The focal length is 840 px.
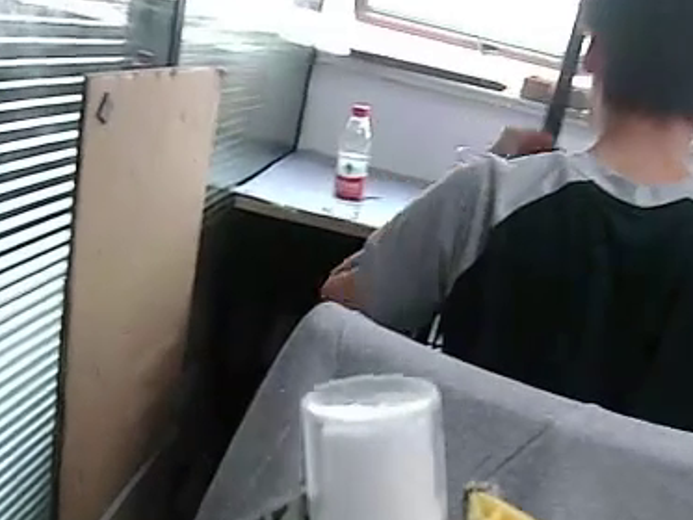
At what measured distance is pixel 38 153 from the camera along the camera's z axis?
1.021 meters

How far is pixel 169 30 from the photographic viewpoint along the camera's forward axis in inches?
50.67

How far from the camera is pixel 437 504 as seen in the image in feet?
0.381

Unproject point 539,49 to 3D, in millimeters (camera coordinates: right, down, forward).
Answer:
(501, -544, 2198)

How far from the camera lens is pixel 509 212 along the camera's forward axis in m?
0.820

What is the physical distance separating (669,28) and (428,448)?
0.798 metres

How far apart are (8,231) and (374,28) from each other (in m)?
1.491

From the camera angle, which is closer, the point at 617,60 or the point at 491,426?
the point at 491,426

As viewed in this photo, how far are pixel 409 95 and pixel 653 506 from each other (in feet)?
5.559

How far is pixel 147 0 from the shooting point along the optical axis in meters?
1.202

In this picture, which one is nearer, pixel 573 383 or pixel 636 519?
pixel 636 519

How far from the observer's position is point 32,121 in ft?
3.270

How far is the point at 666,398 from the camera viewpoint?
0.803m

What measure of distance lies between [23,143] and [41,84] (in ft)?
0.234

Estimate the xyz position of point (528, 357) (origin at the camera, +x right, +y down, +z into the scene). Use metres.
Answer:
(0.181, 0.097, 0.818)

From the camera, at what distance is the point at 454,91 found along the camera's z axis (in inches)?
84.41

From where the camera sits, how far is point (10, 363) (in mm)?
1038

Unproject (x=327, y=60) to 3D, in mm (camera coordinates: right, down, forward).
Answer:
(-45, -509, 2212)

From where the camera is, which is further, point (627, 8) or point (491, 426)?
point (627, 8)

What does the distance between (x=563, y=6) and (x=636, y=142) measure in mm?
1438

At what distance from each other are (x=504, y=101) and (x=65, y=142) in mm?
1316

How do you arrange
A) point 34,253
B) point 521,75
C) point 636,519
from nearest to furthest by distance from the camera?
point 636,519 → point 34,253 → point 521,75

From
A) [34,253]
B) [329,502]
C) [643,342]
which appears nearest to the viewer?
[329,502]
